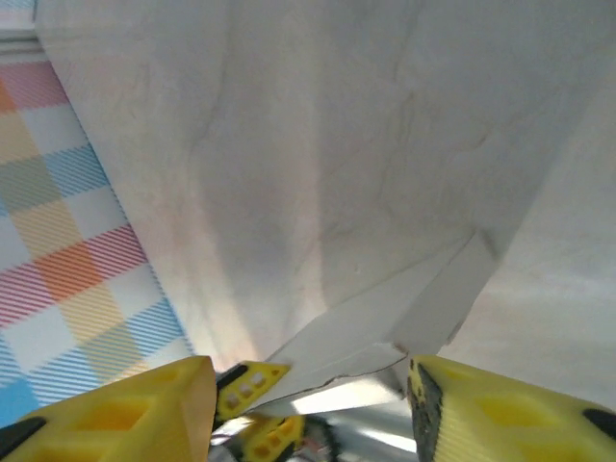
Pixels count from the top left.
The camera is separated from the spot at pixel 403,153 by 0.27 m.
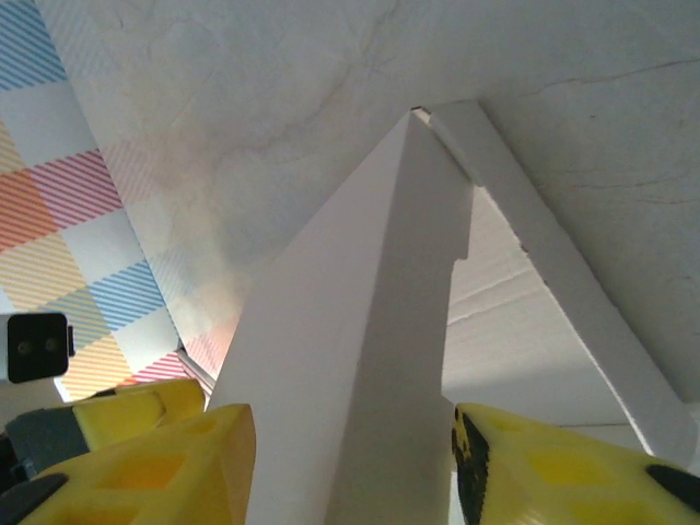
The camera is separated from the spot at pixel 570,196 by 0.14 m.
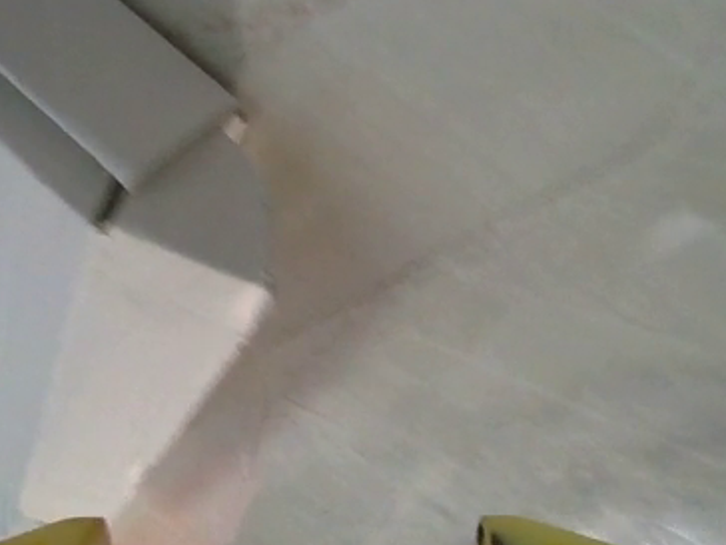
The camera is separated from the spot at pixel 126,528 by 0.34 m.
